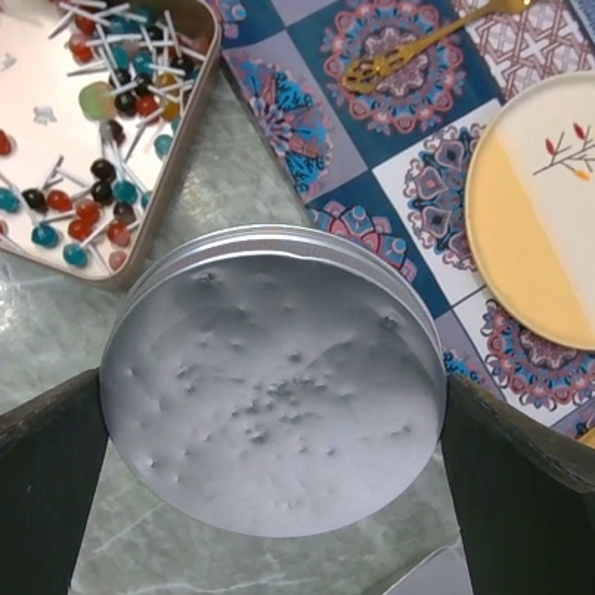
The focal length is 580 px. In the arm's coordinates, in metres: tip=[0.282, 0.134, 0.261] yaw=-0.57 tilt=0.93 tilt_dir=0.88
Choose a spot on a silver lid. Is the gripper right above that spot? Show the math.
Silver lid: pixel (269, 340)
Where the gripper would land: (272, 386)
Offset right in the image ≈ -0.003 m
Offset up in the image ≈ 0.012 m
Image right, in the arm's axes = (cos(yaw), sin(yaw)) = (cos(-0.57), sin(-0.57)) = (0.842, -0.540)
Image up, in the arm's axes = (-sin(yaw), cos(yaw)) = (0.540, 0.842)
Move = offset right · image right + offset up · image up = -0.003 · (0.842, -0.540) + 0.012 · (0.540, 0.842) = (0.004, 0.012) m
Goal = tip + move = (0.282, 0.134) + (0.004, 0.012) = (0.286, 0.146) m
Distance to move = √(0.004² + 0.012²) = 0.013 m
Lined up (within 0.02 m)? 0.013 < 0.02, so yes
